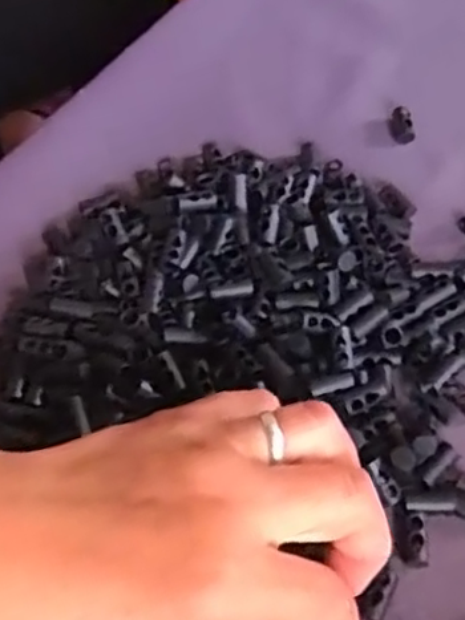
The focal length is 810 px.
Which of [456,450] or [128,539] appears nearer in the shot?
[128,539]

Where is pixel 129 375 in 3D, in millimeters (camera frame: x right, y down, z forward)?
(-42, 26, 332)

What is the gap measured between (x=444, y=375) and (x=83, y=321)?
0.486 feet

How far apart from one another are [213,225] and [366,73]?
131 millimetres

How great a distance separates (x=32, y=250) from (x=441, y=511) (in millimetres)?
213

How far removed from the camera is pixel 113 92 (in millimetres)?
431

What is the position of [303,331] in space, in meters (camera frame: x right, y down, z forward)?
(0.029, 0.008, 0.331)

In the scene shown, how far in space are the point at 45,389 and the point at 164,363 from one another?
0.167ft

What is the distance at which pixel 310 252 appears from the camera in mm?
351

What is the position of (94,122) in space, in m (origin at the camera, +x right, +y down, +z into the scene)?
(-0.072, -0.098, 0.418)

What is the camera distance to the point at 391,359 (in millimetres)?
336

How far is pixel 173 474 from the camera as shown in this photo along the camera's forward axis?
24.2cm

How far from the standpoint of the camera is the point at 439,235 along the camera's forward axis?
0.375 meters

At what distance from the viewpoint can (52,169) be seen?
0.403 m

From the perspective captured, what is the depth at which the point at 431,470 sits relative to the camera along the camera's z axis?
0.312 meters

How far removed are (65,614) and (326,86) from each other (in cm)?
29.2

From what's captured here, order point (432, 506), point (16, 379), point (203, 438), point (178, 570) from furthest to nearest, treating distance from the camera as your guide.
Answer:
point (16, 379)
point (432, 506)
point (203, 438)
point (178, 570)

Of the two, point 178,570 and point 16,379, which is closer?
point 178,570

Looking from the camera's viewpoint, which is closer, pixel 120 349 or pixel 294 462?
pixel 294 462

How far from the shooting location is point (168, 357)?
335 mm

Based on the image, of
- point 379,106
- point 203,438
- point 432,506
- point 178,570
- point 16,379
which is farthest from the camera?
point 379,106

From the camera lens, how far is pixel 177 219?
361mm

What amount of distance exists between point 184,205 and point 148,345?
0.068 meters
